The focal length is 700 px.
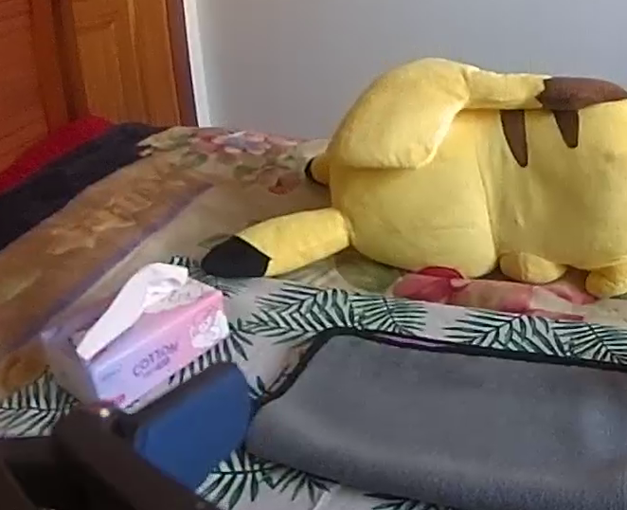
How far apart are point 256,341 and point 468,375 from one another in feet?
0.64

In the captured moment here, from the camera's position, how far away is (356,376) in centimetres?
55.5

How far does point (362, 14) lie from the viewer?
1.75 m

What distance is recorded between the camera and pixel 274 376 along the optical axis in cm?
58.6

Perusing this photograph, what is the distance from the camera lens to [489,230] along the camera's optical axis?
2.308 feet

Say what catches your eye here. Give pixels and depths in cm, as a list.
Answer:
- palm-leaf print cloth [442, 324]: 62.3 cm

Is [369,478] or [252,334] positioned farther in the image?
[252,334]

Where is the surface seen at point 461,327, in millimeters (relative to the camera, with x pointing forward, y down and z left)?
(615, 65, -131)

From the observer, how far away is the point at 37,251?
0.81 metres

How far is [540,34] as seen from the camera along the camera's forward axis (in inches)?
60.88

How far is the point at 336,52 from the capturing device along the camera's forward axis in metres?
1.84

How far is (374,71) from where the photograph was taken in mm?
1809

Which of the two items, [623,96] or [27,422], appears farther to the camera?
[623,96]

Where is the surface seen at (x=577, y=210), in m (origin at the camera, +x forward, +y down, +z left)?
(0.651, -0.042, -0.257)

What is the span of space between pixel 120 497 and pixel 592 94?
679mm

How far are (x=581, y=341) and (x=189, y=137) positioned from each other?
749mm

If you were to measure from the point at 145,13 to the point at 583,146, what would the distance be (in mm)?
1509

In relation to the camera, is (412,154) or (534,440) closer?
(534,440)
